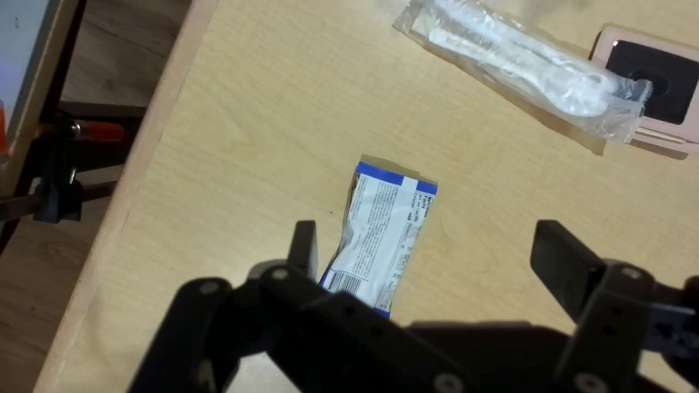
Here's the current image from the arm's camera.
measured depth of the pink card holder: 33.0 cm.
